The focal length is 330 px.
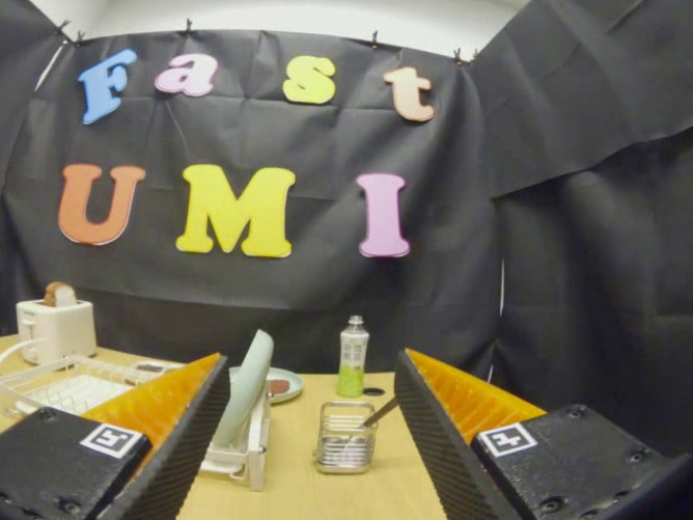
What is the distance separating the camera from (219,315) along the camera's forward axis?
0.928 meters

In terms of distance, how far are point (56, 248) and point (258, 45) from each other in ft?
3.723

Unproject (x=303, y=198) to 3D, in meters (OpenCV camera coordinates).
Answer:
(-0.132, -0.216, 1.011)

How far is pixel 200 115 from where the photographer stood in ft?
3.058

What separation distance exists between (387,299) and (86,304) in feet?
2.850

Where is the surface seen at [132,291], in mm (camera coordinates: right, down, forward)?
(-644, 128, 866)

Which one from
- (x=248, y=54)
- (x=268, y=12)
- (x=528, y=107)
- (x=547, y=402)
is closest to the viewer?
(x=547, y=402)

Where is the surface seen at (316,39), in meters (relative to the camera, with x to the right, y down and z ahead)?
(-0.096, -0.995, 1.049)

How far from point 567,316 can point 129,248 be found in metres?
1.284

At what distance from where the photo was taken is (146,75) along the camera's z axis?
87.7 cm

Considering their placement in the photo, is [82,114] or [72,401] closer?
[72,401]

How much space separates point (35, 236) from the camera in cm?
75.4

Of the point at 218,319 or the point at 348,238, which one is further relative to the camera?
the point at 348,238

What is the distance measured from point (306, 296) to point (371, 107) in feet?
2.542

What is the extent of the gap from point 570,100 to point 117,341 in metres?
1.566

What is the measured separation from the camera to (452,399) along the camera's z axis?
10.8 cm

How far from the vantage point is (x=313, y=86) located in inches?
40.78

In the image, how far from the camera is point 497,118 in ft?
3.344

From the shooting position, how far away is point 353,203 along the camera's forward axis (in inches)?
40.77

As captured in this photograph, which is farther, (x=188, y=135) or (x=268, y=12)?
(x=268, y=12)

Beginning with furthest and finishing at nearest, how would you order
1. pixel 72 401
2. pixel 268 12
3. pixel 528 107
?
1. pixel 268 12
2. pixel 528 107
3. pixel 72 401

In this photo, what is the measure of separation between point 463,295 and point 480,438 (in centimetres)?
105.4

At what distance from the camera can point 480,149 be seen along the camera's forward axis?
1.096 metres
